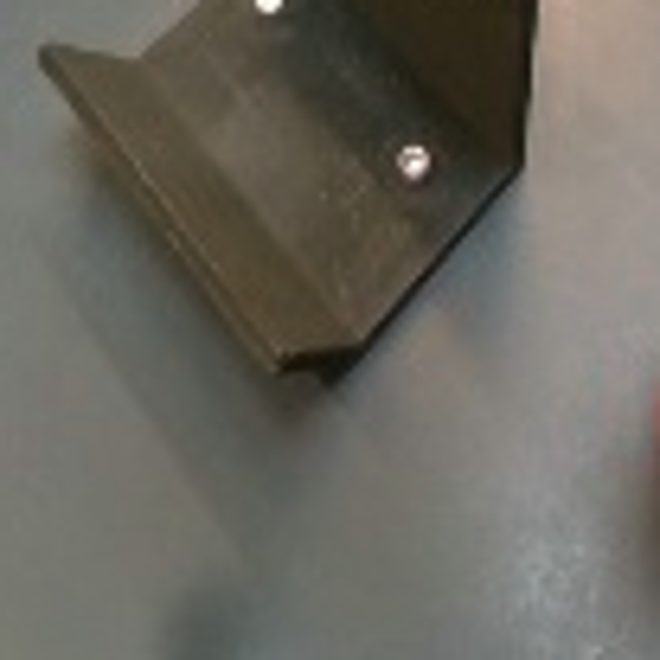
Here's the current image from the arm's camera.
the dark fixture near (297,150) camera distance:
340 millimeters
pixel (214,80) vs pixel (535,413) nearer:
pixel (535,413)
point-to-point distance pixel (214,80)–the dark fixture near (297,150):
39 millimeters
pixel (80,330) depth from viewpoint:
334 millimeters
